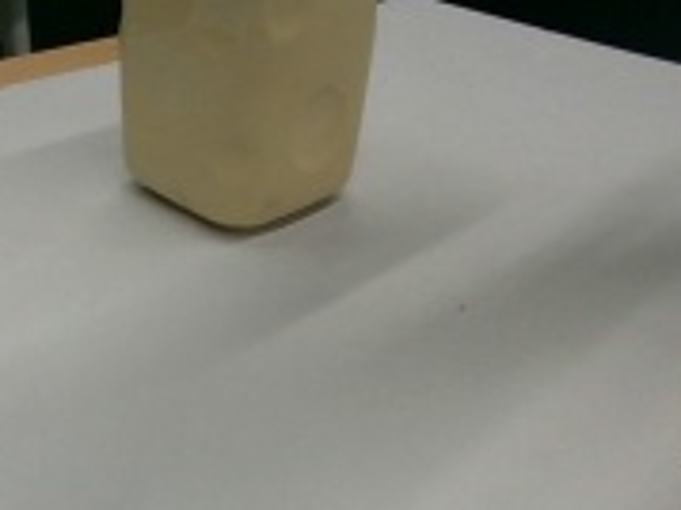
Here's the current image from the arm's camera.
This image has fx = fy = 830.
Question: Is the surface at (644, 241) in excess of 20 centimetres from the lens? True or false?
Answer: True.

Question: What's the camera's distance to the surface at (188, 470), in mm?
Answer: ~221 millimetres.

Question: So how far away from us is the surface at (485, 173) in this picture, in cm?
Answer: ~42.4 centimetres.

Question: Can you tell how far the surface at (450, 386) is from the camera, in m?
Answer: ~0.271 metres.

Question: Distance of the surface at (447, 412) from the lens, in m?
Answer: ~0.259 metres.

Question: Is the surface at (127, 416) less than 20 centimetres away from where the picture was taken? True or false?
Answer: False.

